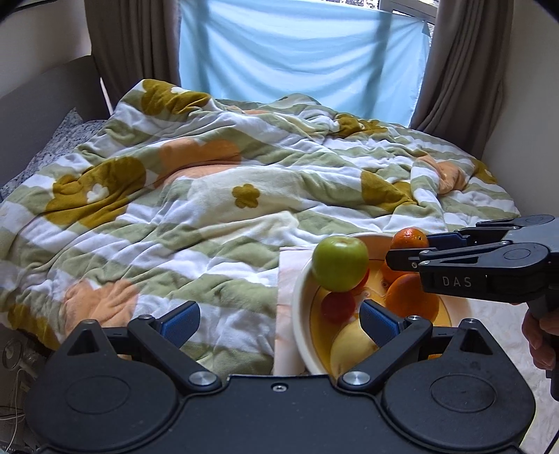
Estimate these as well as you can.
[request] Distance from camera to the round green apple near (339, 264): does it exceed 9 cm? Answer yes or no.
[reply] yes
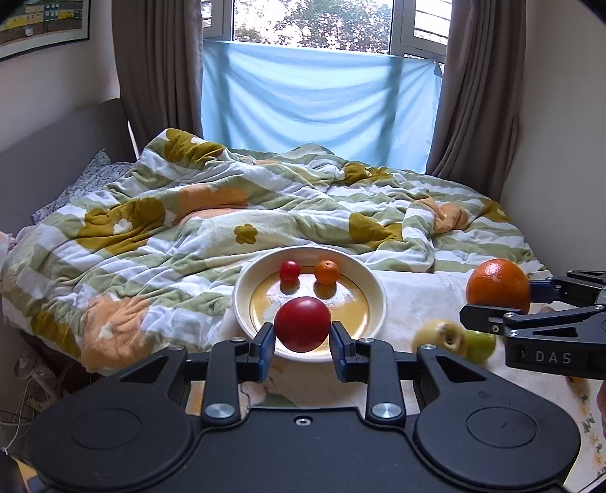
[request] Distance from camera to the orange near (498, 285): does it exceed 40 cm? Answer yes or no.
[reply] no
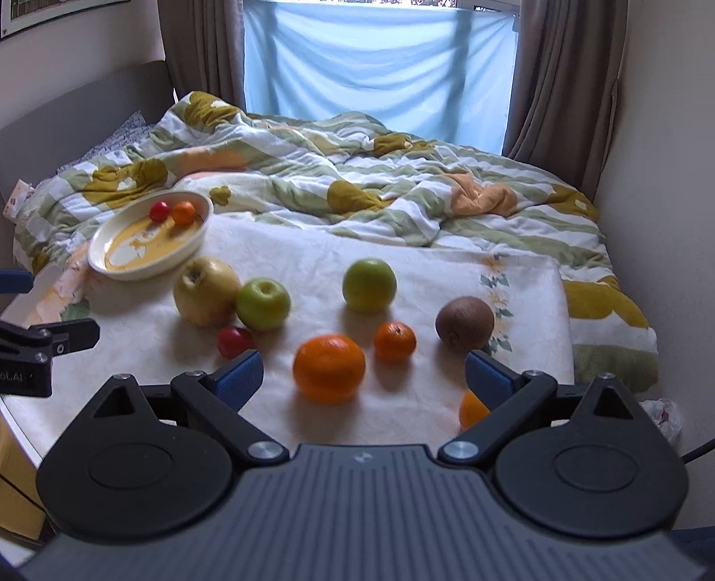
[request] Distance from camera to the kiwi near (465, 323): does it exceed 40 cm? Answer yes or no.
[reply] no
